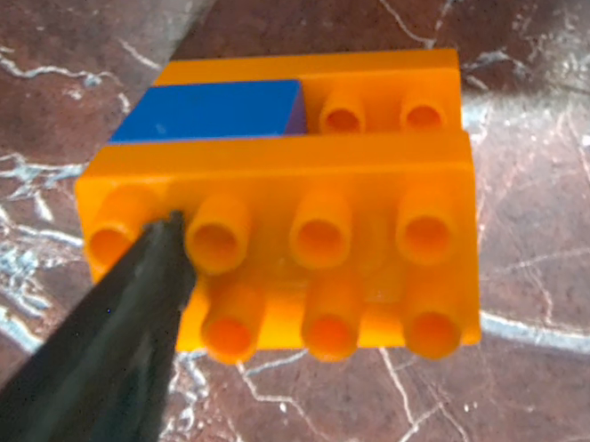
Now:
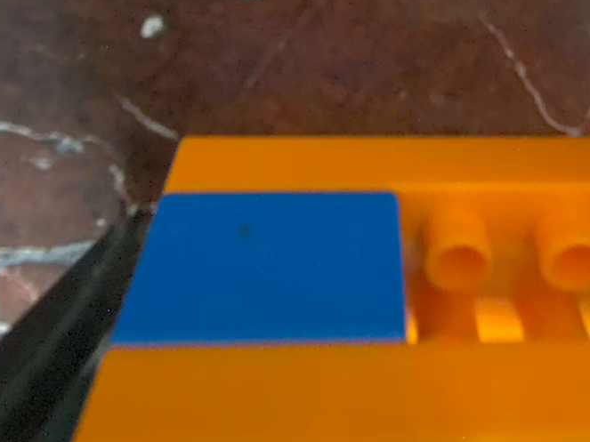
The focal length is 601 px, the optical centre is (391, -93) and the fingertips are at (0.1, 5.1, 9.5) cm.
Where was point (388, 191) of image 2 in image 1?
[293, 79]
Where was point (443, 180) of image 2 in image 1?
[330, 71]
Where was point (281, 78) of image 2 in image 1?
[222, 17]
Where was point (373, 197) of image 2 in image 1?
[281, 81]
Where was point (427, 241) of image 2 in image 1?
[320, 110]
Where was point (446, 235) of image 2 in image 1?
[331, 103]
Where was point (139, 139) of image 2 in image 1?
[136, 71]
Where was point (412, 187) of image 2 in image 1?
[309, 76]
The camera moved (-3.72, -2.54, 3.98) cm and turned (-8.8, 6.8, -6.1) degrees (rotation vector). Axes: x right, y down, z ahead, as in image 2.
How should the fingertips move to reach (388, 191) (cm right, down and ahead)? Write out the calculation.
Same point in image 1: (293, 79)
Lens distortion: small
Corrected for the turn = (293, 79) rotated by (8.8, -6.8, 6.1) degrees = (209, -29)
Disparity in y = -29 - 191 = -220 px
Pixels from centre = -29 - (-93) = 64 px
Depth = (focal length * move down - pixels from centre * move ahead) / disparity = (601 * (-2.54) - 64 * 3.98) / (-220) = (-1526.54 - 254.72) / (-220) = -1781.26 / (-220) = 8.1 cm
Right of the camera: about 0.0 cm
Down from the camera: about 3.6 cm
Offset = (right, down, depth) - fingertips = (0.0, 3.6, 8.1) - (0.1, 5.1, 9.5) = (-0.1, -1.5, -1.4) cm
Between the fingers? no
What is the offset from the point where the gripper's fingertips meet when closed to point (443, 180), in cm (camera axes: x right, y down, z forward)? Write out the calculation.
Same point in image 1: (330, 71)
Lens distortion: small
Corrected for the turn = (330, 71) rotated by (8.8, -6.8, 6.1) degrees = (247, -34)
Disparity in y = -34 - 180 = -214 px
Pixels from centre = -34 - (-93) = 59 px
Depth = (focal length * move down - pixels from centre * move ahead) / disparity = (601 * (-2.54) - 59 * 3.98) / (-214) = (-1526.54 - 234.82) / (-214) = -1761.36 / (-214) = 8.2 cm
Right of the camera: about 0.7 cm
Down from the camera: about 3.5 cm
Offset = (right, down, depth) - fingertips = (0.7, 3.5, 8.2) - (0.1, 5.1, 9.5) = (0.6, -1.6, -1.3) cm
Between the fingers? no
